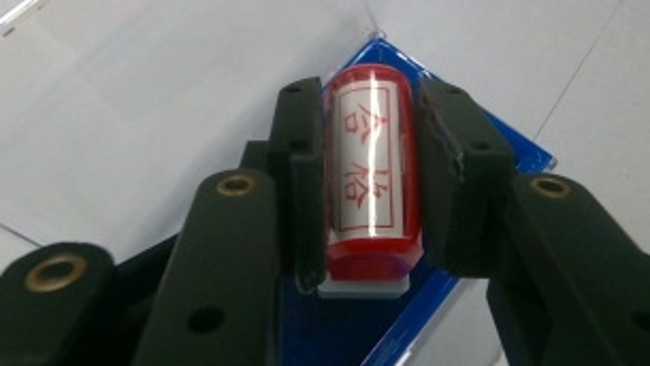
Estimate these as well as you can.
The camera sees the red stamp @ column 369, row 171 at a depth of 10 centimeters.
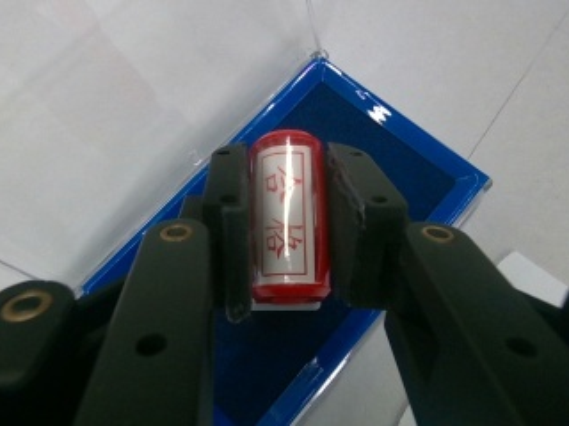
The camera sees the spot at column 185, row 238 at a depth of 8 centimeters.
